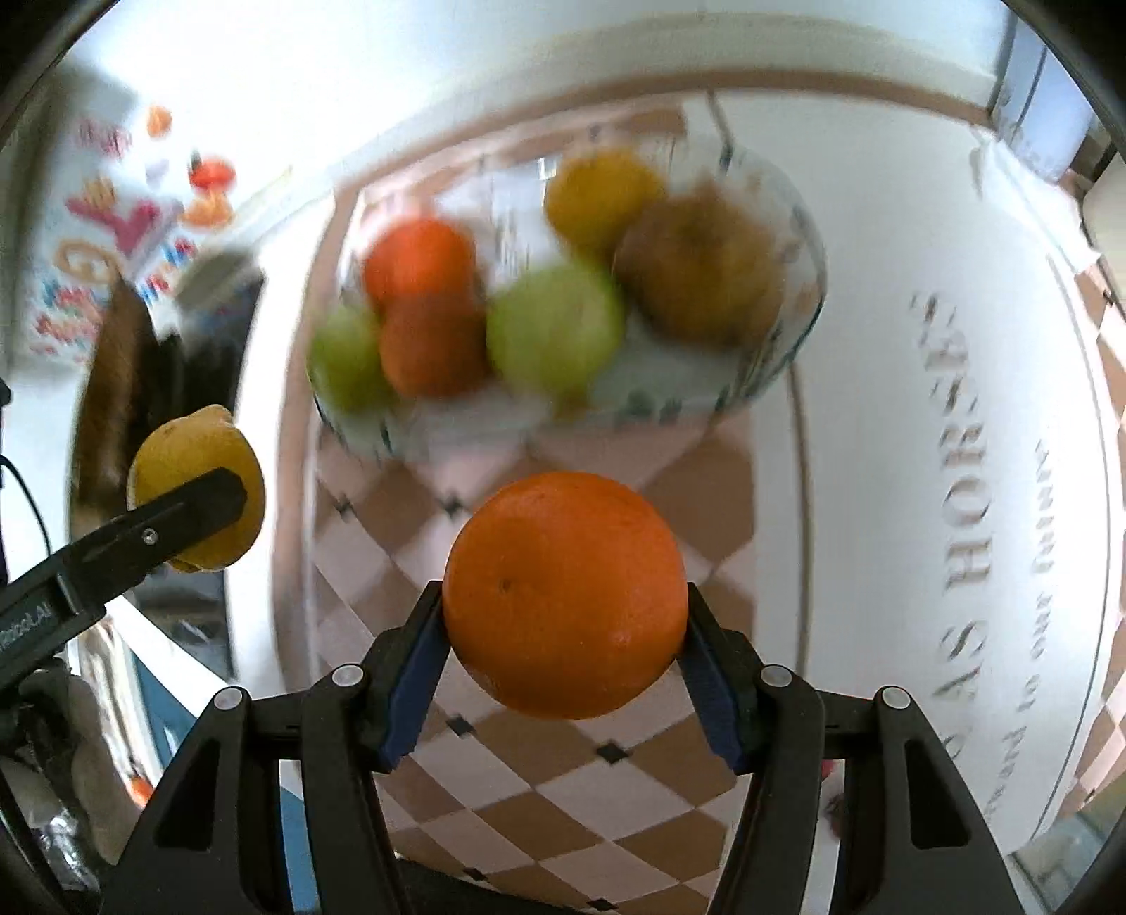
First claim: the brownish fruit @ (697, 264) is nearer the camera than the large orange @ (564, 589). Second claim: the large orange @ (564, 589) is nearer the camera than the brownish fruit @ (697, 264). Which is true, the first claim or the second claim?

The second claim

If a sensor reports each object's distance from the lens in meters, which reading would be higher, the brownish fruit @ (697, 264) or the large orange @ (564, 589)?

The brownish fruit

